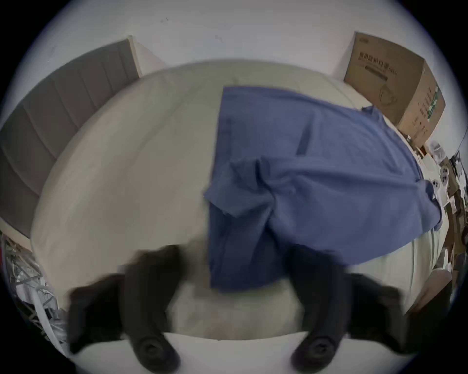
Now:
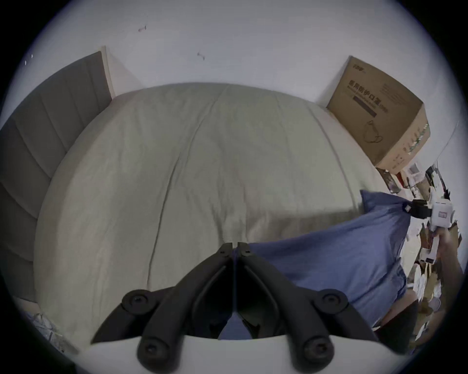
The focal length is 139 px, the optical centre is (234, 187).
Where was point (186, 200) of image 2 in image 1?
[199, 101]
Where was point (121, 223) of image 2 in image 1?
[135, 124]
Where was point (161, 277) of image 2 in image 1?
[155, 150]
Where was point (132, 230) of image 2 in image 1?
[143, 125]
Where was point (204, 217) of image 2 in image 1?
[214, 107]
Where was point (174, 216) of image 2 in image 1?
[186, 109]
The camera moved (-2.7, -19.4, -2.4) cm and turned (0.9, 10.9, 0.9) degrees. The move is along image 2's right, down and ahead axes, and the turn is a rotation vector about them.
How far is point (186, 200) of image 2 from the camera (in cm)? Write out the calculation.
Match in image 1: (199, 101)
Lens distortion: too large to triangulate
Depth by eye ≈ 25.2 cm
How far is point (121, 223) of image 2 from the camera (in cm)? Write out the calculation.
Match in image 1: (135, 124)
Lens distortion: too large to triangulate
Depth by eye ≈ 20.5 cm
